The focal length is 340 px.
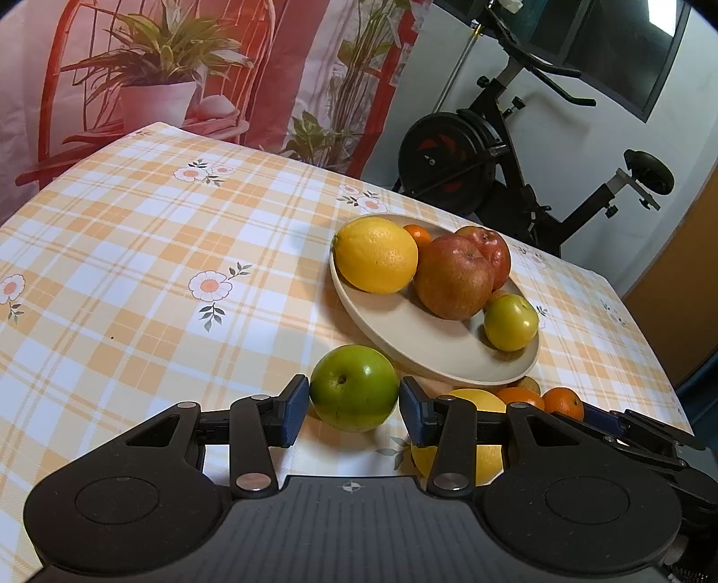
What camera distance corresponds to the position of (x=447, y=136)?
121.8 cm

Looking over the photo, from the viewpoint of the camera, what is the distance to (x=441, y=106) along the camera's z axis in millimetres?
1425

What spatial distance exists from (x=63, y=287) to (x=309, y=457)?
7.96 inches

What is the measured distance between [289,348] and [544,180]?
1459 mm

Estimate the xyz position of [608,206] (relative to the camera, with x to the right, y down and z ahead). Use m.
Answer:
(0.881, -0.335, 0.864)

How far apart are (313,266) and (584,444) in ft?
0.78

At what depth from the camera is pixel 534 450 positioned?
6.6 centimetres

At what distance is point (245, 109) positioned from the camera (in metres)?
0.56

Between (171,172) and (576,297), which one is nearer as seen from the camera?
(171,172)

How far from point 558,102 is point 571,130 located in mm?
137

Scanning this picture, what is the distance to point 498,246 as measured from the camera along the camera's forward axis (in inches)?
11.05

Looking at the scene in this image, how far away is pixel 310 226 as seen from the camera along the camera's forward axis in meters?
0.31

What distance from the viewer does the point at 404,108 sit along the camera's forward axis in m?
1.34

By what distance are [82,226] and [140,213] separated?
57mm

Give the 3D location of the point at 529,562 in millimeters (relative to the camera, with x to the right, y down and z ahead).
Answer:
(28, 41, 36)

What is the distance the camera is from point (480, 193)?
3.991 ft

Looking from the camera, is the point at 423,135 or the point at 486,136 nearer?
the point at 486,136

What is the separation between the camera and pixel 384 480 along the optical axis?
0.202ft

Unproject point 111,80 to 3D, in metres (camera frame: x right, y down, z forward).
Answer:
(-0.349, -0.325, 0.309)

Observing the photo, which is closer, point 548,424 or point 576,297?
point 548,424

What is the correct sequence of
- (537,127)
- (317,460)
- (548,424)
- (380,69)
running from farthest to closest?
(537,127)
(380,69)
(317,460)
(548,424)

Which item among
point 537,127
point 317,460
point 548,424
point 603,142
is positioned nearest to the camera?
point 548,424

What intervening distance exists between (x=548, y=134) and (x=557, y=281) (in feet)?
3.74
